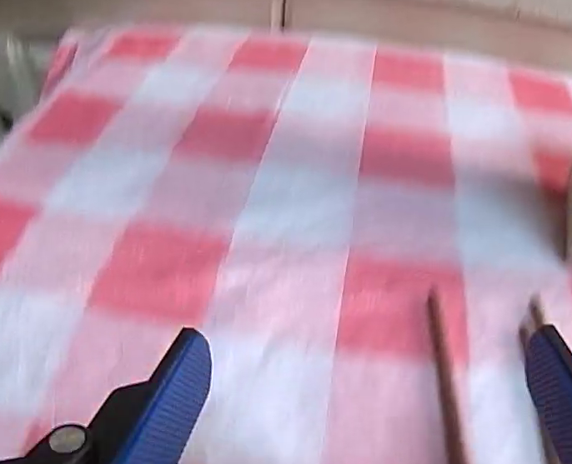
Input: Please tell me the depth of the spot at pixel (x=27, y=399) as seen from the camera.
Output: 7.3 inches, roughly.
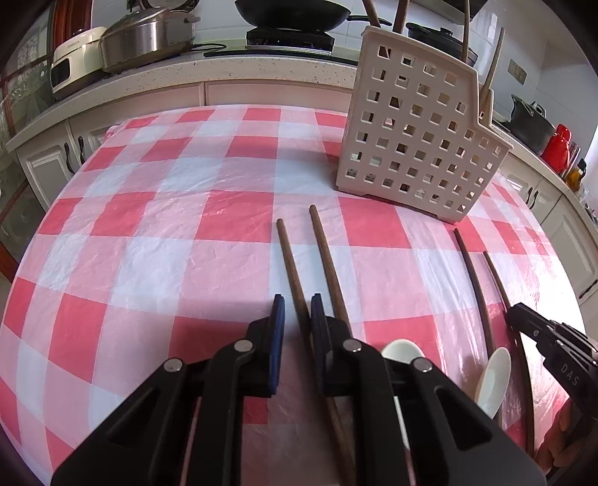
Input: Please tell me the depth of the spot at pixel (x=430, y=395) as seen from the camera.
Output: 1.9 inches, roughly.
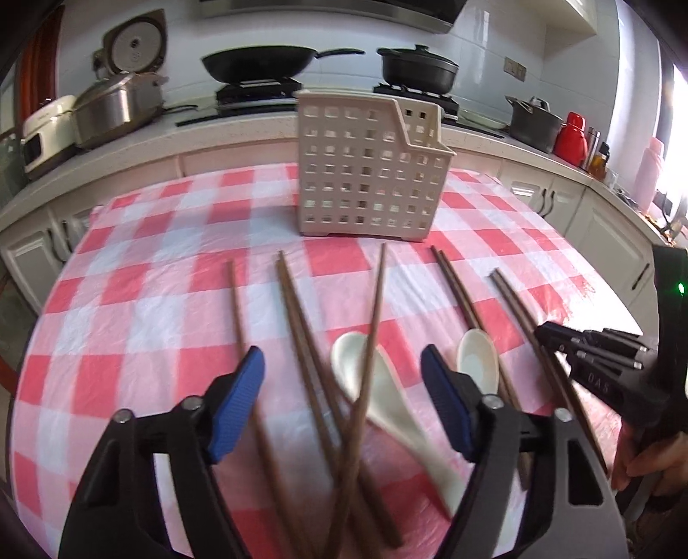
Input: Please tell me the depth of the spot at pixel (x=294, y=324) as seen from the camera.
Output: 7.5 inches, roughly.
